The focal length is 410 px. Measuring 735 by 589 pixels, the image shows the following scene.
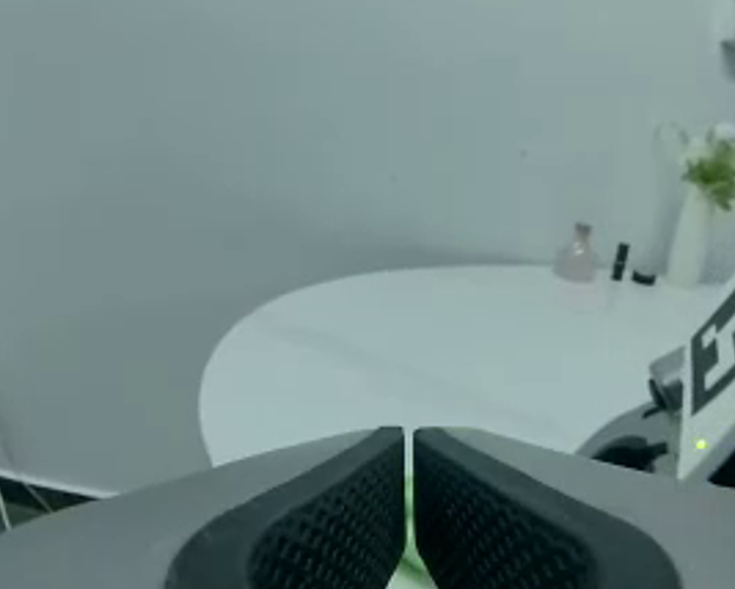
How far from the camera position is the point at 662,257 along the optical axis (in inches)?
31.94

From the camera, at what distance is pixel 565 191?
29.23 inches

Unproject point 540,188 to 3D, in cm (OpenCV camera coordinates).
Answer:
(33.2, -19.8, 73.6)

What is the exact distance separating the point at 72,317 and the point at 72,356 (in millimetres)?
91

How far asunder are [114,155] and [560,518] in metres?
0.818

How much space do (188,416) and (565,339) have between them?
754 mm

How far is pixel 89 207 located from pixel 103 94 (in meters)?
0.207

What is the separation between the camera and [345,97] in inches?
25.80

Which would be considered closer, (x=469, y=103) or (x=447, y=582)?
(x=447, y=582)

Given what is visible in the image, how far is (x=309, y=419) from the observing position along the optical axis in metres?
0.339

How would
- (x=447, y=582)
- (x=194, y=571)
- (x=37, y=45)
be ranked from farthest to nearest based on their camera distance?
(x=37, y=45), (x=447, y=582), (x=194, y=571)

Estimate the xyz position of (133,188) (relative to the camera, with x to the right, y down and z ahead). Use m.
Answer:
(-0.424, -0.179, 0.686)

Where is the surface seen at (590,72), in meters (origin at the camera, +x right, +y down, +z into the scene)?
(0.427, -0.417, 0.659)

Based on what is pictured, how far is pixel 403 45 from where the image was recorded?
62.7 cm

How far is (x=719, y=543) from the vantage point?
53 mm

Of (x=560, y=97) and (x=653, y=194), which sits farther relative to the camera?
(x=653, y=194)

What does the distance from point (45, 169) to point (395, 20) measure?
0.697 meters

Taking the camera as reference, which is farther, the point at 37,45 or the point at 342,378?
the point at 37,45

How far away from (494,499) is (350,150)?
0.677m

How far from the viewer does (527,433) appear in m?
0.331

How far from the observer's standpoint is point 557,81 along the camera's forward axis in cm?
66.3

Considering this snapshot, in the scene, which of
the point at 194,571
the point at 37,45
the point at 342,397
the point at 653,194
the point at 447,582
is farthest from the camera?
the point at 653,194

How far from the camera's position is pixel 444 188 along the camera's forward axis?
725mm
